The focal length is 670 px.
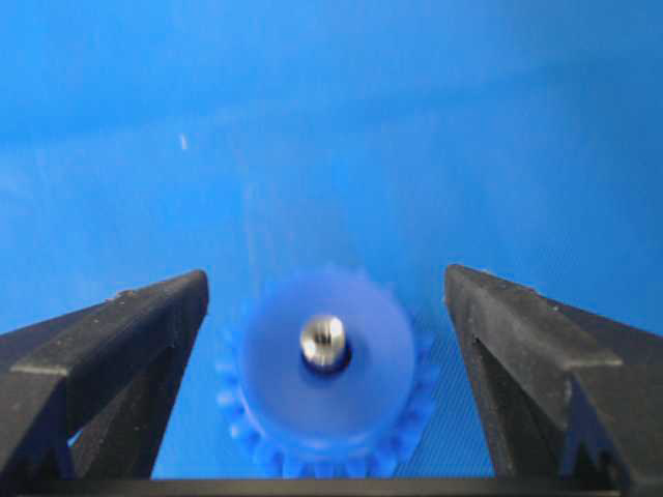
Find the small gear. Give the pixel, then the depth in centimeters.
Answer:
[326, 378], 17.6 centimeters

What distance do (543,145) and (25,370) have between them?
0.217 m

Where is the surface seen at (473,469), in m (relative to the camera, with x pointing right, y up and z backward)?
(0.045, -0.066, -0.208)

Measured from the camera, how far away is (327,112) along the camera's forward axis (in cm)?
26.6

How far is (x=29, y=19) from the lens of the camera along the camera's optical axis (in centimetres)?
29.0

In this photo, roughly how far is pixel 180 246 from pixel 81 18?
4.82 inches

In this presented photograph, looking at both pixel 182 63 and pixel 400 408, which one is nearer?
pixel 400 408

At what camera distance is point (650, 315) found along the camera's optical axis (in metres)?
0.229

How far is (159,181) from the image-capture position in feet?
0.832

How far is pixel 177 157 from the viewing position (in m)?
0.258

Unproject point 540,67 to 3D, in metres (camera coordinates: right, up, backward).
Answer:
(0.087, 0.078, -0.274)

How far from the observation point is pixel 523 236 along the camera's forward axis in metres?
0.242

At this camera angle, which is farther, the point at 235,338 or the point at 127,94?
the point at 127,94

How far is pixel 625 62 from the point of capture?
10.80 inches

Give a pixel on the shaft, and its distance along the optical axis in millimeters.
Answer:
(322, 340), 177 millimeters

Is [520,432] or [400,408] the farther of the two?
[400,408]

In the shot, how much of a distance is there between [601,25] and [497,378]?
21.1 centimetres

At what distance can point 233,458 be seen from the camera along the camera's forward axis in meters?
0.210

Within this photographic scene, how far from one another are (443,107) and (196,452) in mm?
159
